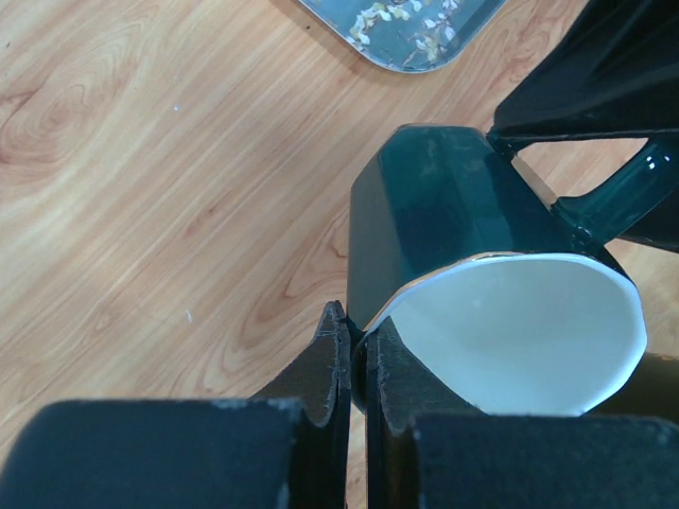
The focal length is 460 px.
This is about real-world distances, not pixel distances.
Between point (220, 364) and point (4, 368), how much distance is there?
0.116 meters

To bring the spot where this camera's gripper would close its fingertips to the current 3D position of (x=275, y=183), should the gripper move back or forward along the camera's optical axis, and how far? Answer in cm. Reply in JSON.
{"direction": "forward", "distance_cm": 13.5}

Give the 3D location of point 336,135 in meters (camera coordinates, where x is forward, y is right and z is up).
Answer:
(0.290, -0.001, 0.075)

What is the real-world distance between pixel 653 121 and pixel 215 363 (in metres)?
0.243

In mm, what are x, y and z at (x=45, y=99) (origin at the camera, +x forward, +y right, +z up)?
(275, -171, 91)

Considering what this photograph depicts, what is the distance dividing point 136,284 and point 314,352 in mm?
204

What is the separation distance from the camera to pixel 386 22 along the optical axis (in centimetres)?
29.5

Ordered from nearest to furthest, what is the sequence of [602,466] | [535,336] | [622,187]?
[602,466] → [622,187] → [535,336]

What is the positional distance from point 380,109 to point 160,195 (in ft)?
0.476

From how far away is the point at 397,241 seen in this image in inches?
4.69

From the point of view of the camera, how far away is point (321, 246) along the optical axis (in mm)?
283

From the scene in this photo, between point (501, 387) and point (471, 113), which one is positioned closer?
point (501, 387)

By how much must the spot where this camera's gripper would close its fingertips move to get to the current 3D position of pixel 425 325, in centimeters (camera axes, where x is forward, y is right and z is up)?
(1.7, 2.5, -0.7)

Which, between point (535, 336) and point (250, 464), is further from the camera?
point (535, 336)

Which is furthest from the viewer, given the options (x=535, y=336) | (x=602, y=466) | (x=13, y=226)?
(x=13, y=226)

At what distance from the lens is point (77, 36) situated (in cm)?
28.0

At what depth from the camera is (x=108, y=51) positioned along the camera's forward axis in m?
0.281

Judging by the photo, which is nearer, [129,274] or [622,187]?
[622,187]

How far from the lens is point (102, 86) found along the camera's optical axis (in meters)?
0.279

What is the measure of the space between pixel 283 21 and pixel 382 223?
218 mm

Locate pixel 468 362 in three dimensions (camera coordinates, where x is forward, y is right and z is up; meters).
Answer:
(0.166, 0.047, -0.040)

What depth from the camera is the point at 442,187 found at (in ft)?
0.430

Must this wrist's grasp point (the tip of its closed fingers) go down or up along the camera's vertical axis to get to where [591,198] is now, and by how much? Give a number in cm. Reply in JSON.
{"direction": "up", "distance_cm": 3.3}

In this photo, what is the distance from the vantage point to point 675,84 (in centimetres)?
8.2

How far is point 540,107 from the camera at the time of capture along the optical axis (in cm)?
12.5

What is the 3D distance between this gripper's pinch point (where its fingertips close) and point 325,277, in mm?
133

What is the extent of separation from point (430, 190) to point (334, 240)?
15.6 cm
